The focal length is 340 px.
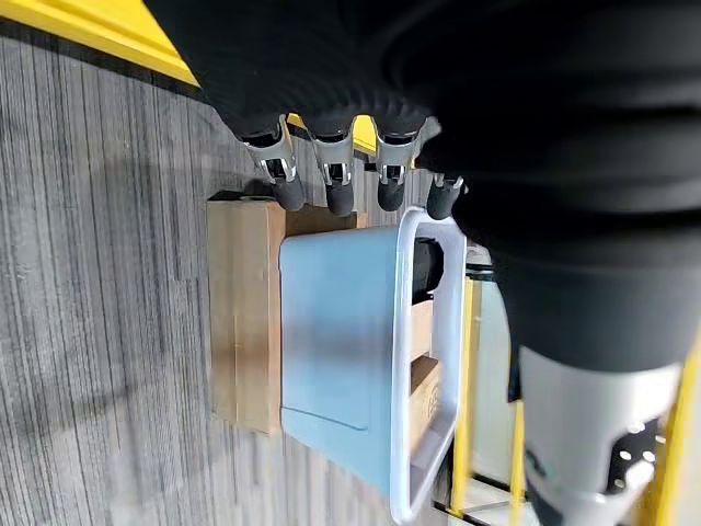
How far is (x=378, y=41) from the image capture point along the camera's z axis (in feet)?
0.186

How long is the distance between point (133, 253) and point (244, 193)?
0.755ft

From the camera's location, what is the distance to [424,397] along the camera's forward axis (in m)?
0.614

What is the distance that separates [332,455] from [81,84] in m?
0.617

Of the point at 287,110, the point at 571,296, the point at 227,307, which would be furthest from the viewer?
the point at 227,307

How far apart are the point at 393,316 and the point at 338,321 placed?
96mm

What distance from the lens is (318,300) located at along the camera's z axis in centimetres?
53.9

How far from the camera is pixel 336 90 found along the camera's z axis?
0.249ft

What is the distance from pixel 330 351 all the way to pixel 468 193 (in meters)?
0.485

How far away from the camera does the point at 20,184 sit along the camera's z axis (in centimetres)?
38.7

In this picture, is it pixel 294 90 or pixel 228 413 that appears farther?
pixel 228 413

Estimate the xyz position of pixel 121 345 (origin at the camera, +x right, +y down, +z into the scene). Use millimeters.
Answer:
(-349, 93, 506)

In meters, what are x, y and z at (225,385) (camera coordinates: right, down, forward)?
(-0.250, 0.193, 0.646)

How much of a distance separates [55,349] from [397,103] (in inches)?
21.42

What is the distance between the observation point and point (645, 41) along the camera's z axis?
0.039 metres

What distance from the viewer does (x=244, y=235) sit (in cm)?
57.8

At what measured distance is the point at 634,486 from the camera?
2.55 inches

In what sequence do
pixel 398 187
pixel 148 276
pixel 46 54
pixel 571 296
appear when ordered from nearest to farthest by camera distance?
1. pixel 571 296
2. pixel 398 187
3. pixel 46 54
4. pixel 148 276

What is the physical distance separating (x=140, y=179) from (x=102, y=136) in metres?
0.067

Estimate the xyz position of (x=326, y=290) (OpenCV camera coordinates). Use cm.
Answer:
(-4.8, 1.3, 52.7)

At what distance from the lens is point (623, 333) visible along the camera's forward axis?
0.057 metres

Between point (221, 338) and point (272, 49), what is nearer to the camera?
point (272, 49)

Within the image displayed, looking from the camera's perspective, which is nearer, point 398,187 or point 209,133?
point 398,187
